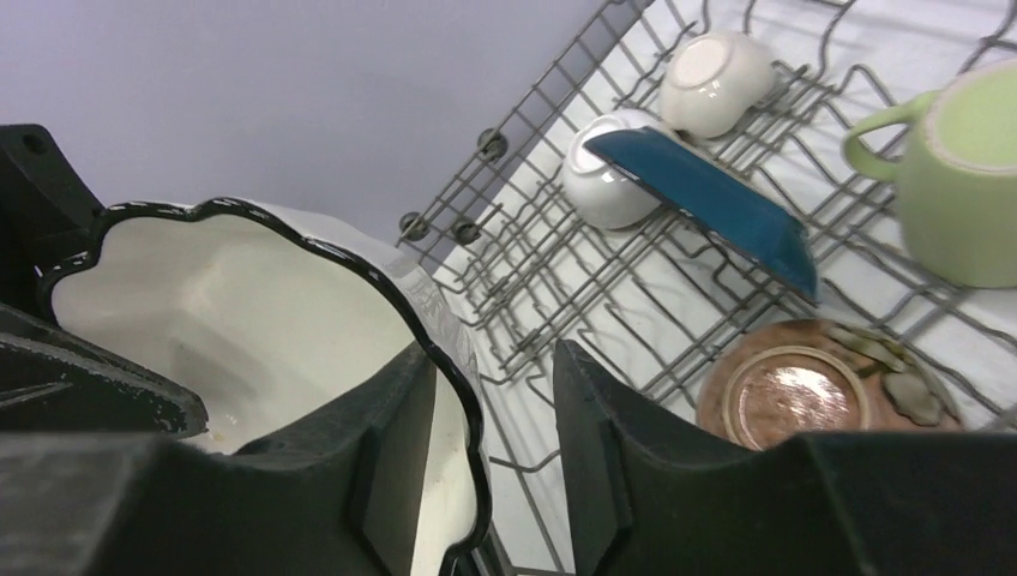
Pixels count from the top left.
Query: If the image centre were the origin and the x-axis pointed right, would the blue dish @ (675, 174)'s x value be positive or negative?
Result: Positive.
Query: After mirroring the image left-to-right, is the light green mug @ (955, 171) on the right or left side?
Result: Left.
